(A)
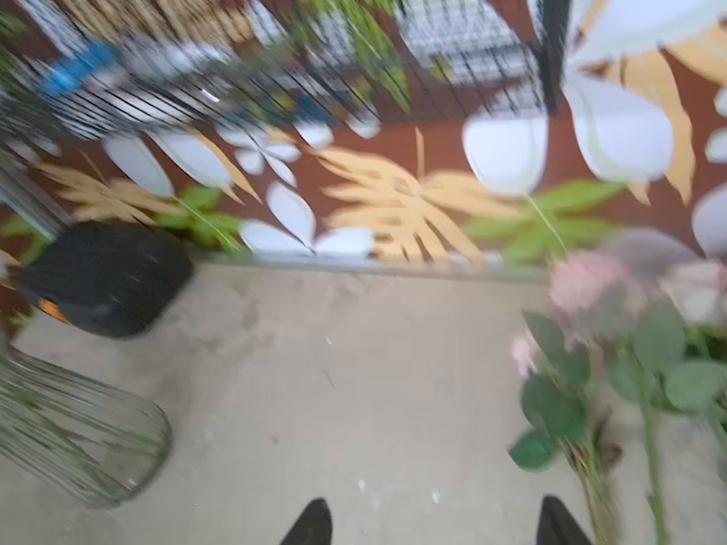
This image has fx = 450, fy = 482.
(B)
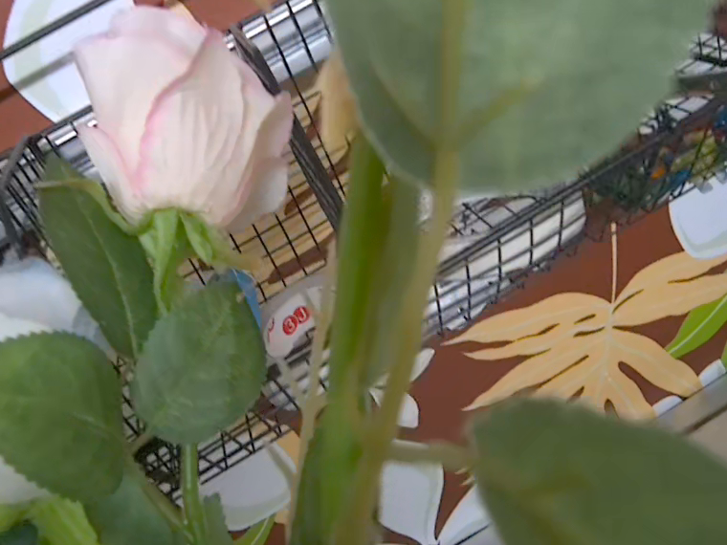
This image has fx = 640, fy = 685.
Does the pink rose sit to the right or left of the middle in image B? Left.
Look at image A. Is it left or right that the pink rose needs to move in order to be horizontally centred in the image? Left.
